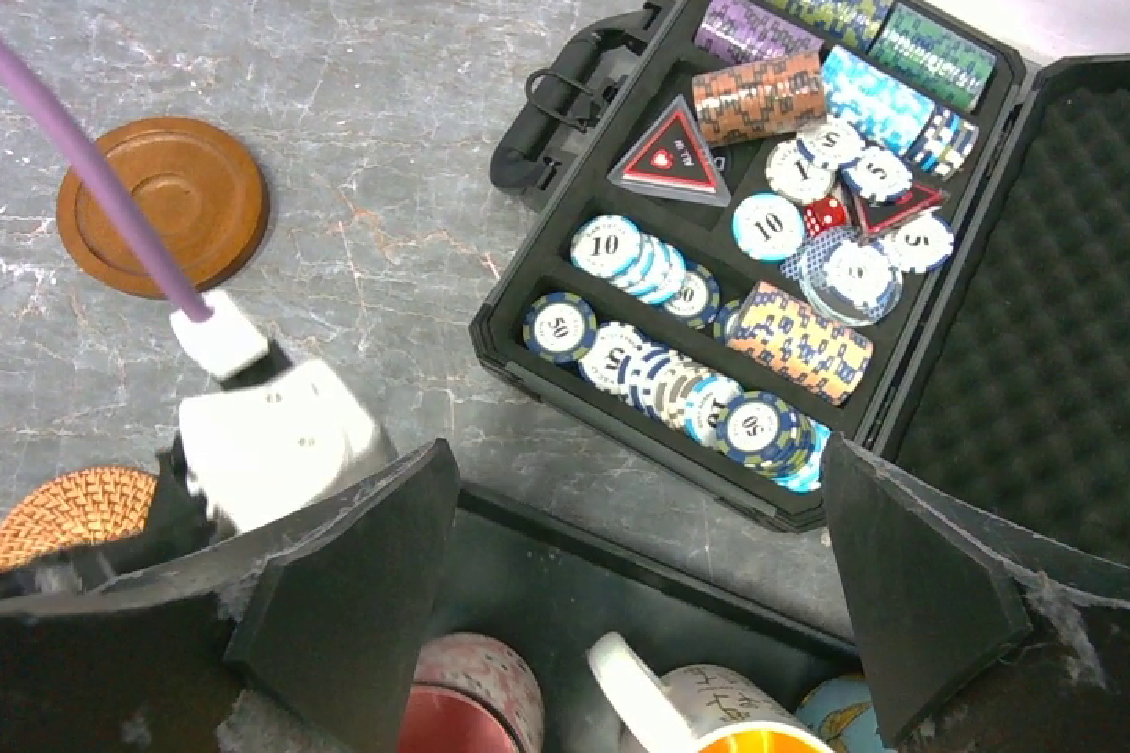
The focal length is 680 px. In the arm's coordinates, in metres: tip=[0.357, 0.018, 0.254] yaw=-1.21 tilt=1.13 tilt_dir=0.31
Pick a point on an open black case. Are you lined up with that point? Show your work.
Open black case: at (1115, 314)
Where the gripper would land if it went straight down: (593, 511)
Error right in the picture: about 0.262 m
Error up in the picture: about 0.096 m
Picture right, in the arm's axes = (cos(yaw), sin(yaw)) = (cos(-1.21), sin(-1.21)) = (0.353, -0.936)
Picture up, in the arm's axes = (-sin(yaw), cos(yaw)) = (0.936, 0.353)
Move = error right * picture right + error up * picture up = 0.262 * (0.353, -0.936) + 0.096 * (0.936, 0.353) = (0.182, -0.211) m
Goal = tip + move = (0.357, 0.018) + (0.182, -0.211) = (0.539, -0.193) m
Distance to move = sqrt(0.182^2 + (-0.211)^2) = 0.279 m
Lined up (within 0.02 m)? 0.279 >= 0.02, so no
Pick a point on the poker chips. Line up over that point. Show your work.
Poker chips: at (606, 247)
Where the gripper would land if it went straight down: (593, 511)
Error right in the picture: about 0.004 m
Error up in the picture: about 0.140 m
Picture right, in the arm's axes = (cos(yaw), sin(yaw)) = (cos(-1.21), sin(-1.21)) = (0.353, -0.936)
Picture up, in the arm's axes = (-sin(yaw), cos(yaw)) = (0.936, 0.353)
Move = error right * picture right + error up * picture up = 0.004 * (0.353, -0.936) + 0.140 * (0.936, 0.353) = (0.132, 0.046) m
Goal = tip + move = (0.357, 0.018) + (0.132, 0.046) = (0.489, 0.064) m
Distance to move = sqrt(0.132^2 + 0.046^2) = 0.140 m
Lined up already (within 0.02 m)? 0.140 >= 0.02, so no
